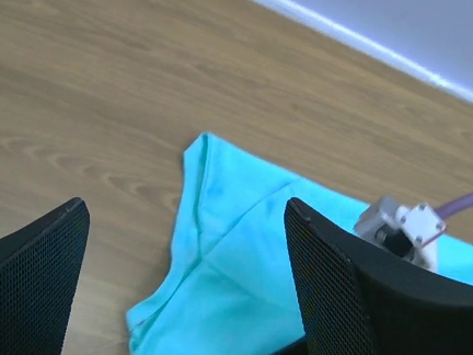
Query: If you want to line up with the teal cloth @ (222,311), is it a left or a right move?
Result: right
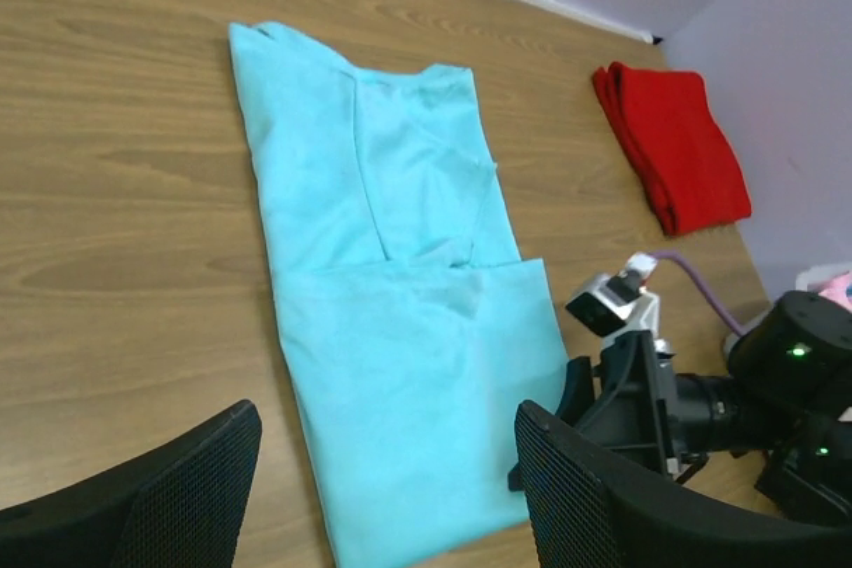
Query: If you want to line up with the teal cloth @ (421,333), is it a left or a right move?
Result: right
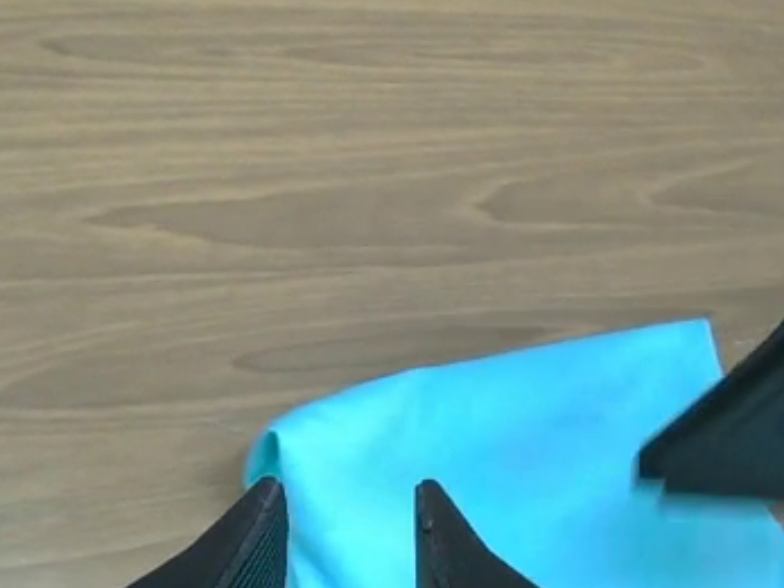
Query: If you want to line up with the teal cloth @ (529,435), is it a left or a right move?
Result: right
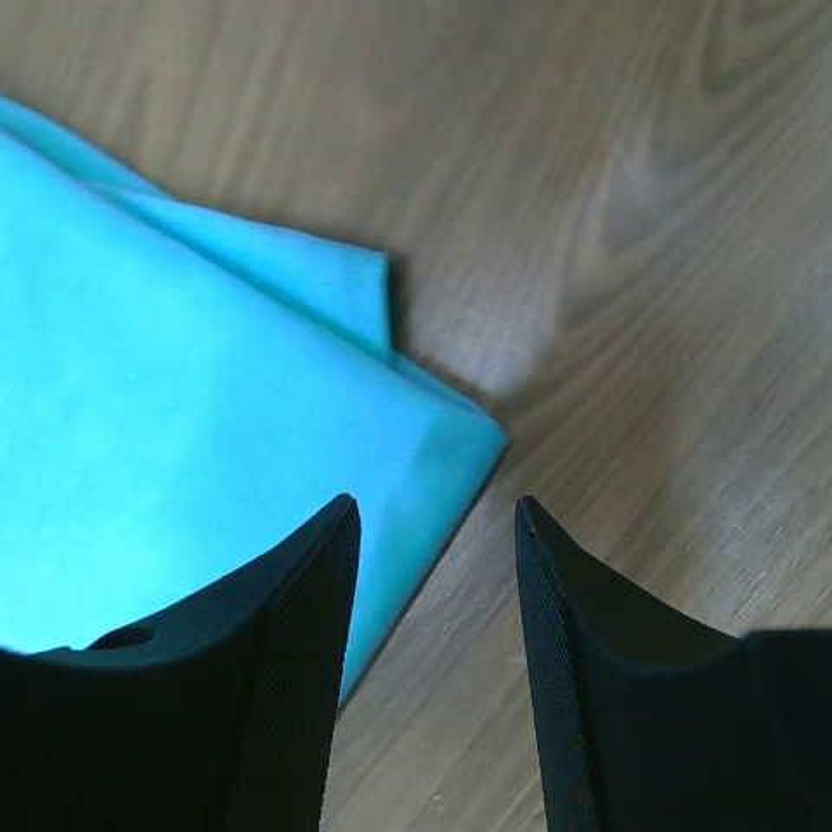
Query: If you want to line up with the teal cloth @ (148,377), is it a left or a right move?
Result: left
